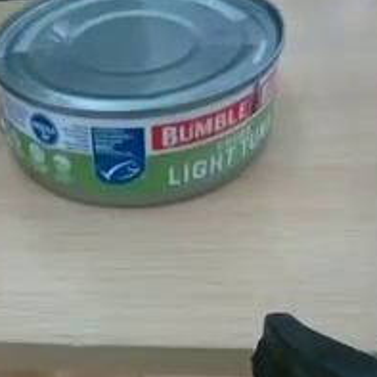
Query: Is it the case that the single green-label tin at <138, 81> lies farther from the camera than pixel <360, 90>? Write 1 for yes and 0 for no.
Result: 0
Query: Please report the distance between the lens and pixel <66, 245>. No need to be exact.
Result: Approximately 0.16 m
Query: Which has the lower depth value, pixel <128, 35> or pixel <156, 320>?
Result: Pixel <156, 320>
